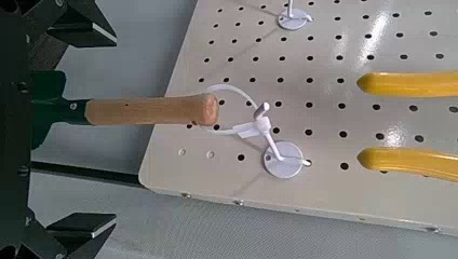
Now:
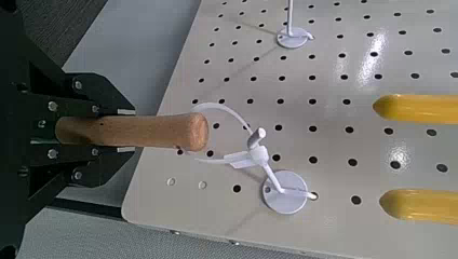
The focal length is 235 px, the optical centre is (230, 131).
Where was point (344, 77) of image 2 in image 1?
[339, 57]
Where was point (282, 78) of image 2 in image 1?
[282, 58]
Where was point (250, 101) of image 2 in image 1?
[252, 80]
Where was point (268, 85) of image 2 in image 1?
[269, 65]
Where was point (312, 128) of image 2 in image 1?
[309, 105]
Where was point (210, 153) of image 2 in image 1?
[216, 127]
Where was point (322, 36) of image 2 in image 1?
[321, 18]
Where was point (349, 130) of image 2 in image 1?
[341, 106]
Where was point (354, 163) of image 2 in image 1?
[345, 135]
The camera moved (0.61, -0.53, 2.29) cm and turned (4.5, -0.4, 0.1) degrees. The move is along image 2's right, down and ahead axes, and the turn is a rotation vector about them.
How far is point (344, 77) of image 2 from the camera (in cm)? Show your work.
Match in image 1: (339, 57)
Lens distortion: small
With the camera's turn undone = (339, 57) rotated by (-4.5, 0.4, -0.1) degrees = (339, 76)
Parallax in x = 339 - 344 = -5 px, too small to triangulate
Estimated depth ≈ 22.0 cm
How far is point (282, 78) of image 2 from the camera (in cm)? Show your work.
Match in image 1: (282, 58)
Lens distortion: small
With the camera's turn undone = (282, 58) rotated by (-4.5, 0.4, -0.1) degrees = (283, 78)
Parallax in x = 283 - 282 = 1 px, too small to triangulate
Estimated depth ≈ 23.6 cm
